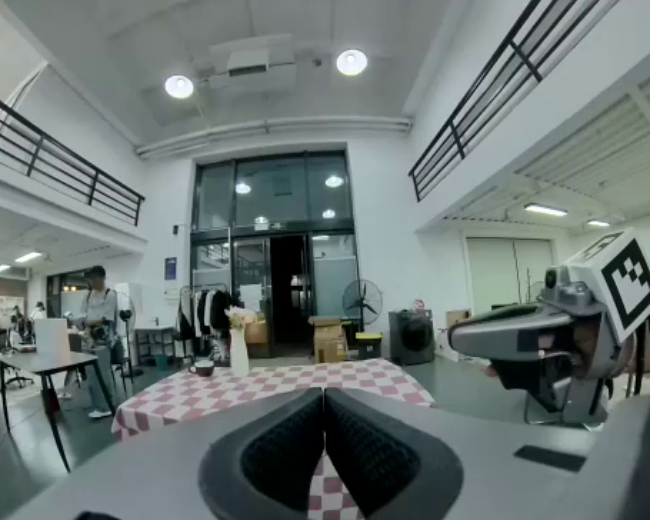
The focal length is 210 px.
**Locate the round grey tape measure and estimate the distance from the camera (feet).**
not in the image

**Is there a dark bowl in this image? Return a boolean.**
true

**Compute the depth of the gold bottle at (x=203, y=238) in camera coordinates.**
can't see any gold bottle

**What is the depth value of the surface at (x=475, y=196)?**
9.1 feet

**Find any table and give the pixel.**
(x=256, y=389)

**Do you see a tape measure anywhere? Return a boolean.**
false

